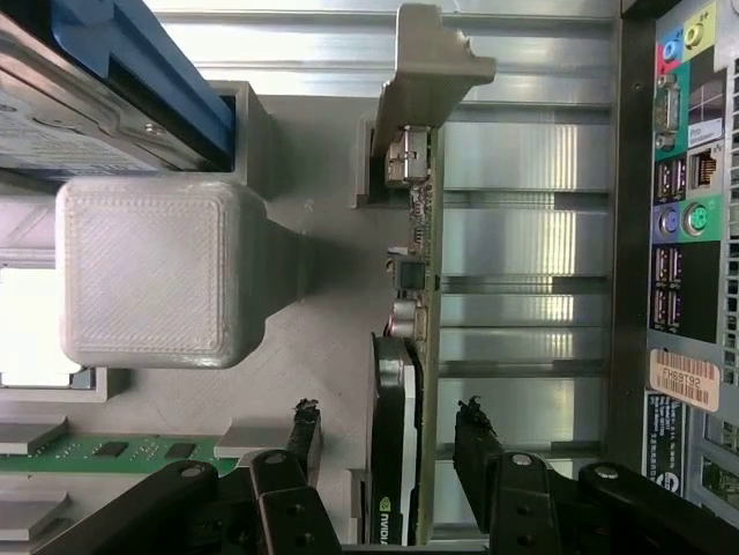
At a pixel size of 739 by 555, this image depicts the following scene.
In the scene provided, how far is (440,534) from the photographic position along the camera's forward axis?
0.22 metres

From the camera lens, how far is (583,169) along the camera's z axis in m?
0.21

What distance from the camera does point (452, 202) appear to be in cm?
21.2

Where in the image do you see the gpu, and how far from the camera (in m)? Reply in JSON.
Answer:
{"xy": [393, 464], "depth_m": 0.132}

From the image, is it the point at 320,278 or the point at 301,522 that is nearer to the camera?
the point at 301,522

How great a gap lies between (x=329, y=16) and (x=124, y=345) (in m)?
0.19

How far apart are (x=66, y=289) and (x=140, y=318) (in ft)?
0.04

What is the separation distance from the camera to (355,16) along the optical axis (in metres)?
0.21

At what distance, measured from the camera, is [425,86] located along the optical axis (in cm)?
9.2

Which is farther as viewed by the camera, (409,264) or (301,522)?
(409,264)

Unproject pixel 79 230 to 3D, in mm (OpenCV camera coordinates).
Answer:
(-41, -7, 65)

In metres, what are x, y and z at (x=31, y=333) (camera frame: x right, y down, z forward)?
(-0.141, 0.021, 0.188)

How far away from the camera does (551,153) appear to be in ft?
0.69

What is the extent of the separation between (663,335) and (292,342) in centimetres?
15.9

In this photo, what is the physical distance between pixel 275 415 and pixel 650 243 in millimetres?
183

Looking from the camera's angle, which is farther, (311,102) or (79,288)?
(311,102)

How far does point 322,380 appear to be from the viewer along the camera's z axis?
208 millimetres

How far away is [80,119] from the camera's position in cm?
11.0
